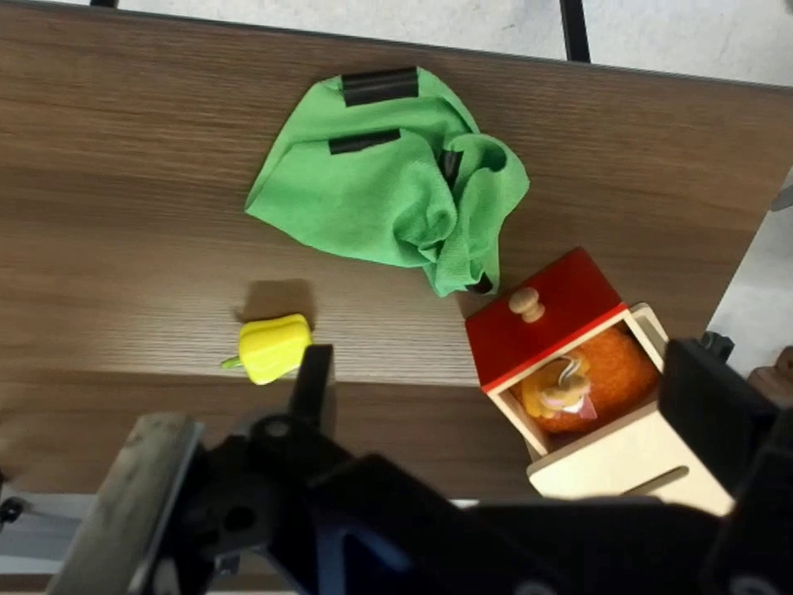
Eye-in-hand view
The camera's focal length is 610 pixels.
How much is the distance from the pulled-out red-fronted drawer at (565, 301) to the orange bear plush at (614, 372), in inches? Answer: The distance of the pulled-out red-fronted drawer at (565, 301) from the orange bear plush at (614, 372) is about 2.7 inches.
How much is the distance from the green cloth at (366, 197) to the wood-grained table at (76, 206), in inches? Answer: The distance of the green cloth at (366, 197) from the wood-grained table at (76, 206) is about 8.3 inches.
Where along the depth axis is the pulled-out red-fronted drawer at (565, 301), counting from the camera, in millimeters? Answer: The depth of the pulled-out red-fronted drawer at (565, 301) is 451 millimeters.
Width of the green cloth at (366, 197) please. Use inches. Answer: From the image, the width of the green cloth at (366, 197) is estimated at 6.6 inches.
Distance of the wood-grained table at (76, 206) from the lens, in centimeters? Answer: From where the picture was taken, the wood-grained table at (76, 206) is about 44.0 centimeters away.
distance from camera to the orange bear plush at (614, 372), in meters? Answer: The orange bear plush at (614, 372) sits 0.464 meters from the camera.
